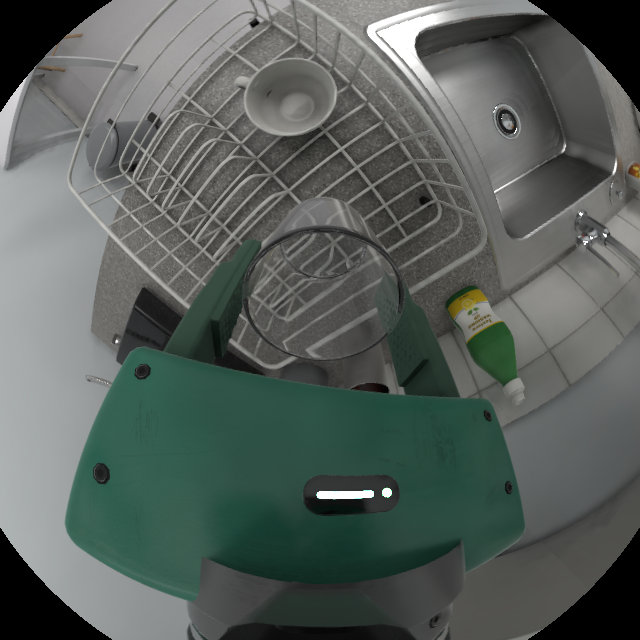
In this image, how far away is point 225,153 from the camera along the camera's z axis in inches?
8.95

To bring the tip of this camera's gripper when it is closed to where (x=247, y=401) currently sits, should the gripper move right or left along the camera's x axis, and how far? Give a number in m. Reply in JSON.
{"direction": "left", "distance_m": 0.017}

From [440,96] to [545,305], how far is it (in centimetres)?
39.9

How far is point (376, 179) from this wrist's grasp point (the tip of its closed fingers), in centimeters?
20.0

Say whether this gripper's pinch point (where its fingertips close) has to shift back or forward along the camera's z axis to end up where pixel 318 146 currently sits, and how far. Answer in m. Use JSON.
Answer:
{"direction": "forward", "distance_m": 0.085}

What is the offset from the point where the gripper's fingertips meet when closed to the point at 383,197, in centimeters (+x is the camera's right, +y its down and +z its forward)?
(8.3, -13.1, 12.8)

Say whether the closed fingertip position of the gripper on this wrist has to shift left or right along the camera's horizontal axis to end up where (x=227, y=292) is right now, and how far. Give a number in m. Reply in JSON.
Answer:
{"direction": "left", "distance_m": 0.038}

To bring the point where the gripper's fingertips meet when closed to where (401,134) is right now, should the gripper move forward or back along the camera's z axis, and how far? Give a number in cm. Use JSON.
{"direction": "forward", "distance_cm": 6.7}

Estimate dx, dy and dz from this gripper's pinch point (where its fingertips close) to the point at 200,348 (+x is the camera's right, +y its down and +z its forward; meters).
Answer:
(-0.041, 0.043, -0.075)

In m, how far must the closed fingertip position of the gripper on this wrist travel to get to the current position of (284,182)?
0.19

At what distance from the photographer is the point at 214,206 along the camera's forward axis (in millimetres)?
265

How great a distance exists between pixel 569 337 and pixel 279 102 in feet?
1.81

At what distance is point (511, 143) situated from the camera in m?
0.28

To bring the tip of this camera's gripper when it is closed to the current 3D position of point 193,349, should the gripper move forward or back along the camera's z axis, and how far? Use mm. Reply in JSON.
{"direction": "back", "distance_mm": 81}

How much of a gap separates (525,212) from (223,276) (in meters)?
0.53

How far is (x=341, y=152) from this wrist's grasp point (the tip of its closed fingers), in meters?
0.20

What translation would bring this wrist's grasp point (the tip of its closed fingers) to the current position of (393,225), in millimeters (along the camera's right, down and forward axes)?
(95, -91, 132)

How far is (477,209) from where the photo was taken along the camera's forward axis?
158 mm

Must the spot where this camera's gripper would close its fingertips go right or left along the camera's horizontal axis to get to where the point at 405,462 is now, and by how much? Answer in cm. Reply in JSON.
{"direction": "right", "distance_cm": 1.6}

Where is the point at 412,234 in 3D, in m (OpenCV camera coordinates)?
(0.125, -0.115, 0.279)
